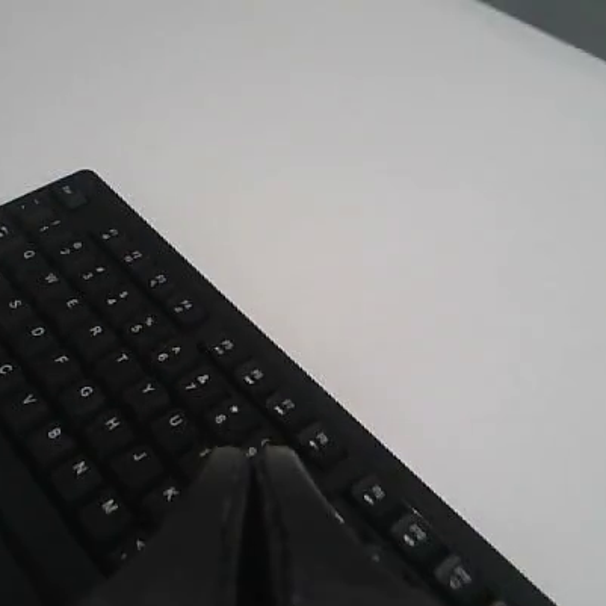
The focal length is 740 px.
- If the left and right halves of the photo were swapped, would the key at x=136, y=469 end up in the left half?
- no
- Would someone who claims the key at x=136, y=469 lies left of the image centre be mistaken?
- no
